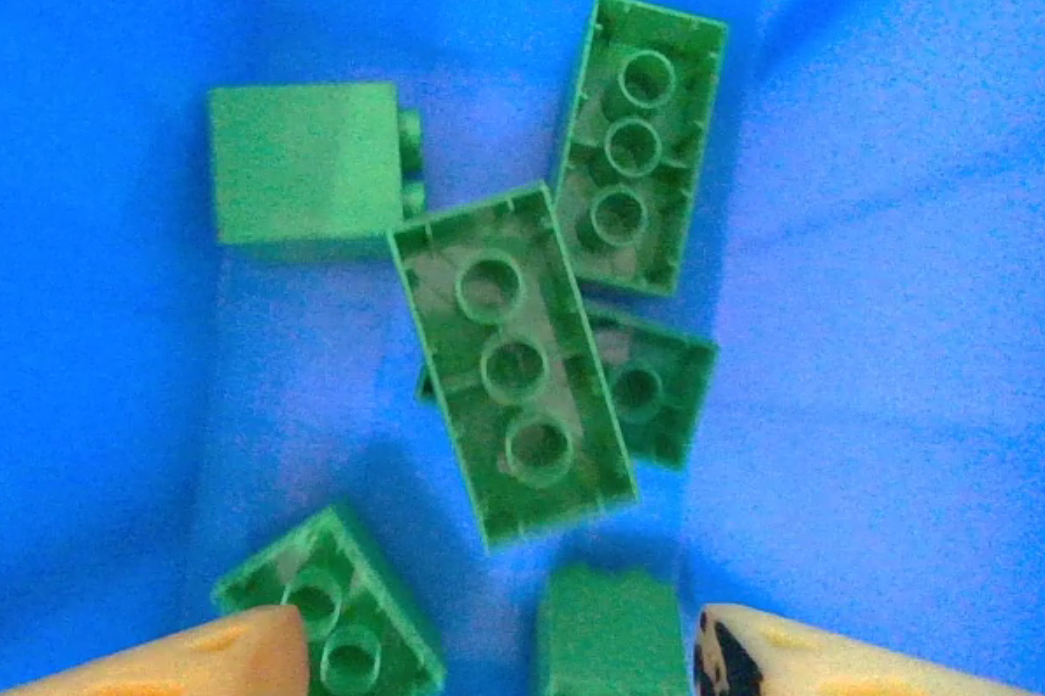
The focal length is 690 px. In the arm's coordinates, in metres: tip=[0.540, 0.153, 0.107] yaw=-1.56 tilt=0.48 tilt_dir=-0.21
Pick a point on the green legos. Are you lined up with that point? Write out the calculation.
Green legos: pixel (511, 366)
Where the gripper would land: (460, 525)
Error right in the image ≈ 0.007 m
Error up in the image ≈ 0.039 m
Image right, in the arm's axes = (cos(yaw), sin(yaw)) = (cos(-1.56), sin(-1.56)) = (0.011, -1.000)
Image up, in the arm's axes = (-sin(yaw), cos(yaw)) = (1.000, 0.011)
Move = error right × image right + error up × image up = 0.007 × (0.011, -1.000) + 0.039 × (1.000, 0.011) = (0.039, -0.007) m
New position = tip + move = (0.540, 0.153) + (0.039, -0.007) = (0.579, 0.146) m
Length of the move = √(0.039² + (-0.007)²) = 0.040 m
Lined up (within 0.02 m)? 0.040 ≥ 0.02, so no
